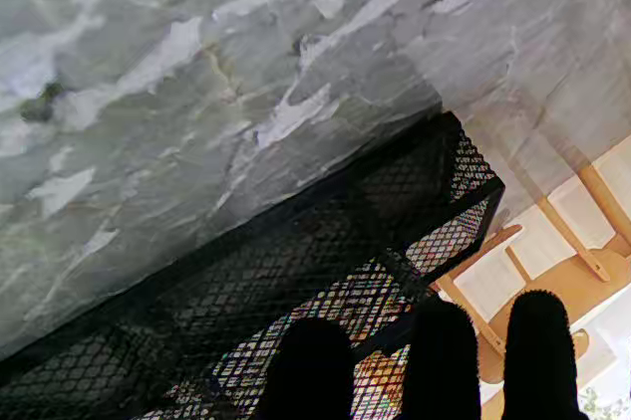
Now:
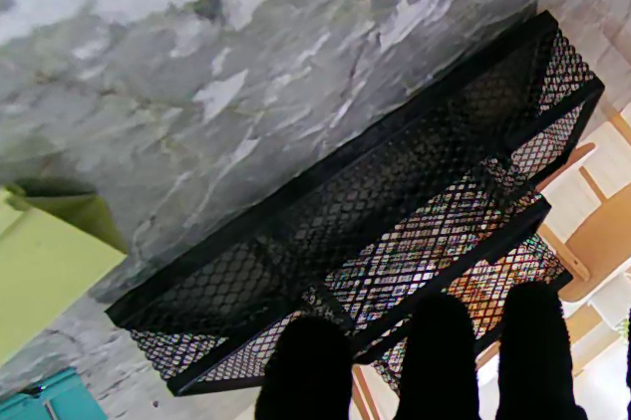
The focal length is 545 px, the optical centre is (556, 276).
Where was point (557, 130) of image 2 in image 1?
[468, 219]
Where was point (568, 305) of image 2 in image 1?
[488, 387]
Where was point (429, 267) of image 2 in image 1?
hidden
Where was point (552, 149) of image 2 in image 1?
[465, 236]
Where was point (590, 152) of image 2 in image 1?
[516, 234]
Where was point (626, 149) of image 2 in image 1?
[552, 232]
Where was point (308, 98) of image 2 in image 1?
[175, 191]
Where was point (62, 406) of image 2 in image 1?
out of view
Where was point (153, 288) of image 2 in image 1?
out of view
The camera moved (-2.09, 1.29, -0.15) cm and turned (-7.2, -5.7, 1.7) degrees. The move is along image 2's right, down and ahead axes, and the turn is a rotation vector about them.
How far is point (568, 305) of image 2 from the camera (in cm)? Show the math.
In image 1: (488, 387)
Lens distortion: small
Without the rotation = (488, 387) rotated by (7.2, 5.7, -1.7) degrees = (546, 318)
Shift in x = 546 - 568 = -22 px
Pixels from centre = 546 - 556 = -10 px
Depth = (focal length * move right - pixels from centre * move ahead) / shift = (545 * (-2.09) - (-10) * (-0.15)) / (-22) = (-1139.05 - 1.5) / (-22) = -1140.55 / (-22) = 51.8 cm
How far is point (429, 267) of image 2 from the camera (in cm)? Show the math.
In image 1: hidden, so can't triangulate
Depth: about 24.1 cm
